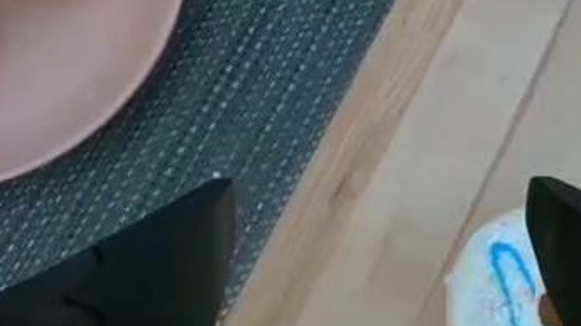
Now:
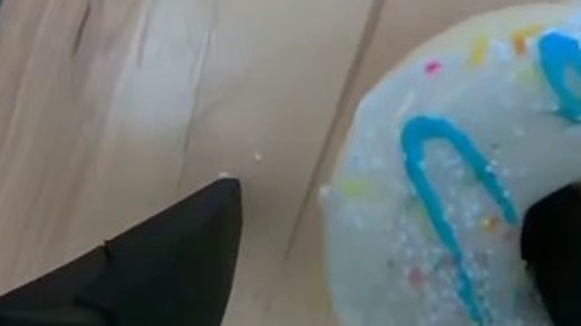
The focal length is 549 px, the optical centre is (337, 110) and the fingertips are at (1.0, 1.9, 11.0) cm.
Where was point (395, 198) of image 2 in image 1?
[485, 274]
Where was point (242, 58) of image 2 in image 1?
[413, 210]
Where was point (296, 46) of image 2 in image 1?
[437, 206]
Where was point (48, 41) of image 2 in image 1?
[324, 189]
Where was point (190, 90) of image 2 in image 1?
[387, 221]
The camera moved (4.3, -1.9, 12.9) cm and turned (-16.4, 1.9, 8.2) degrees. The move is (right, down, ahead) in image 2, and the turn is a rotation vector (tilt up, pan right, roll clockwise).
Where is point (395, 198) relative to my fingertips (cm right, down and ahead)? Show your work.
Match in image 1: (485, 274)
Lens distortion: small
Without the rotation = (485, 274) rotated by (16.4, -1.9, -8.2) degrees = (470, 92)
Shift in y = 92 - 198 = -106 px
Pixels from centre = 92 - 110 = -18 px
Depth = (focal length · move down - pixels from centre · move ahead) / shift = (549 · (-1.9) - (-18) · 12.9) / (-106) = (-1043.1 - (-232.2)) / (-106) = -810.9 / (-106) = 7.6 cm
Right of the camera = (x - centre x) · depth / focal length = (395 - 337) · 7.6 / 549 = 0.8 cm
Down from the camera = (y - centre y) · depth / focal length = (198 - 110) · 7.6 / 549 = 1.2 cm
From the fingertips = (right, down, depth) - fingertips = (0.8, 1.2, 7.6) - (1.0, 1.9, 11.0) = (-0.2, -0.7, -3.4) cm
Would closing now pinch that exact spot? maybe
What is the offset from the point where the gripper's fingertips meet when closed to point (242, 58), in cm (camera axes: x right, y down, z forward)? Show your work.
Match in image 1: (413, 210)
Lens distortion: small
Without the rotation = (413, 210) rotated by (16.4, -1.9, -8.2) degrees = (396, 42)
Shift in x = 396 - 242 = 154 px
Pixels from centre = 396 - 337 = 59 px
Depth = (focal length · move right - pixels from centre · move ahead) / shift = (549 · 4.3 - 59 · 12.9) / 154 = (2360.7 - 761.1) / 154 = 1599.6 / 154 = 10.4 cm
Right of the camera = (x - centre x) · depth / focal length = (242 - 337) · 10.4 / 549 = -1.8 cm
Down from the camera = (y - centre y) · depth / focal length = (58 - 110) · 10.4 / 549 = -1.0 cm
From the fingertips = (right, down, depth) - fingertips = (-1.8, -1.0, 10.4) - (1.0, 1.9, 11.0) = (-2.8, -2.9, -0.6) cm
Would closing now pinch that exact spot? no
